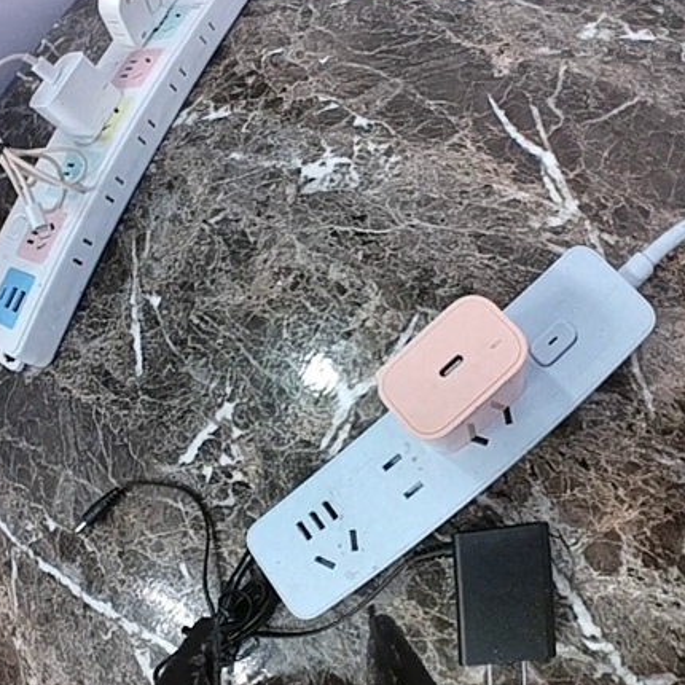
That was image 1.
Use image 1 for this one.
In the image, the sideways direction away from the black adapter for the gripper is left.
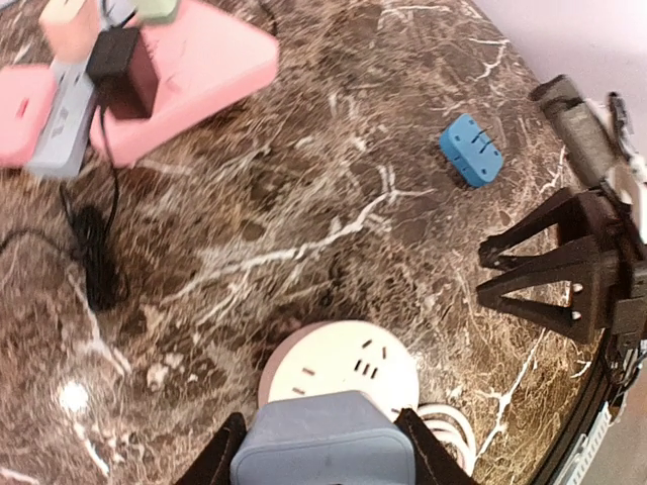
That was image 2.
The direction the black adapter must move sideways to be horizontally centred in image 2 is right.
